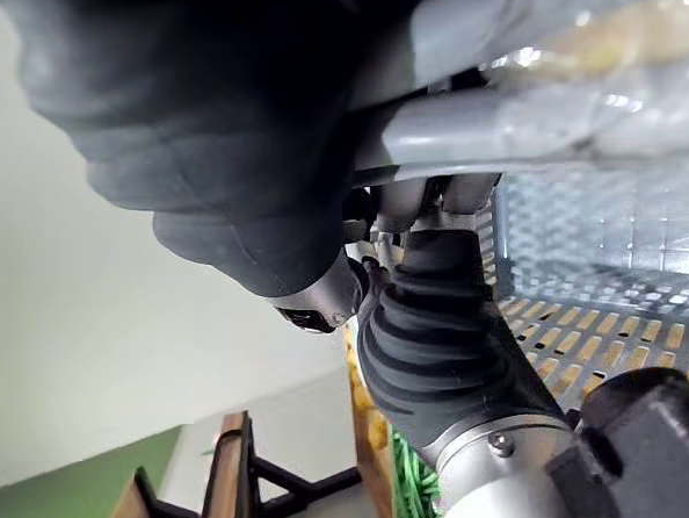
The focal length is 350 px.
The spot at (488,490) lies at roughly 4.5 in from the camera.
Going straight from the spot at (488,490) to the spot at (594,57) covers 4.9 in.
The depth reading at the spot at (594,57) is 1.9 in.
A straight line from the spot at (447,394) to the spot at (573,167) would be 4.1 in long.
